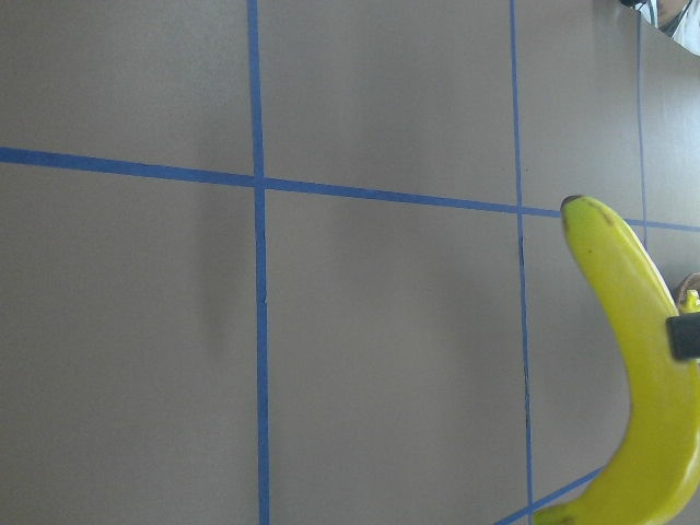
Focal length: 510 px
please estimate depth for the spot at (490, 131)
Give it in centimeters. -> Relative to the camera, the spot at (490, 131) sits at a depth of 65 cm.
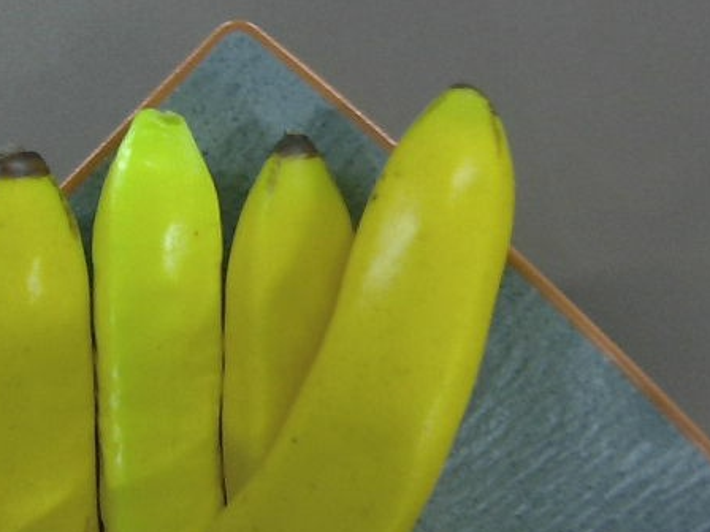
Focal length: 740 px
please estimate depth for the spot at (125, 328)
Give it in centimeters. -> Relative to the camera, the spot at (125, 328) sits at a depth of 19 cm.
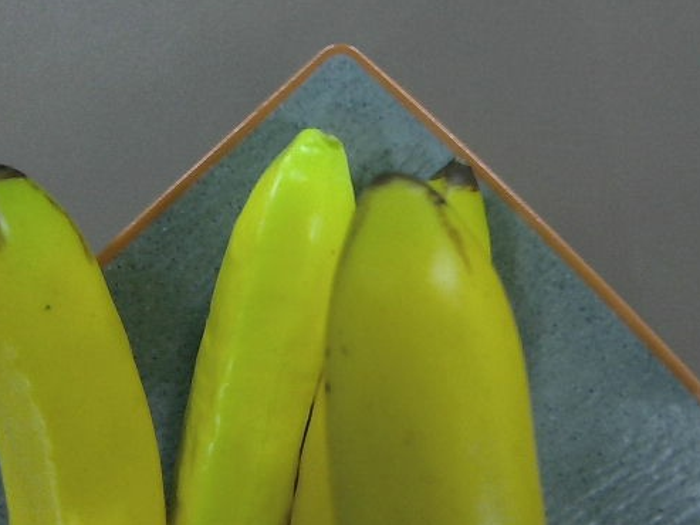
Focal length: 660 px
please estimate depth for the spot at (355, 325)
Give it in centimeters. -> Relative to the camera, the spot at (355, 325) sits at a depth of 16 cm.
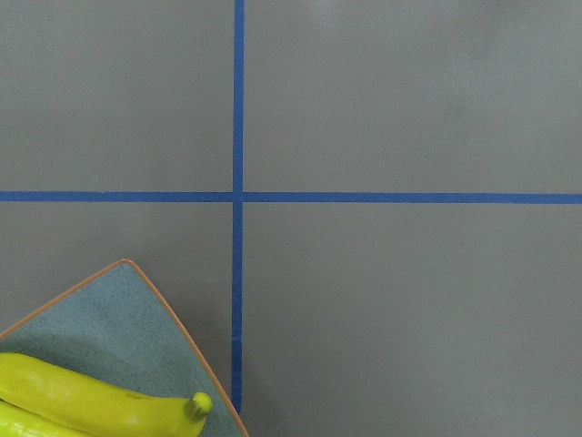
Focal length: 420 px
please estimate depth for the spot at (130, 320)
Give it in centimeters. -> Relative to the camera, the spot at (130, 320) sits at a depth of 36 cm.
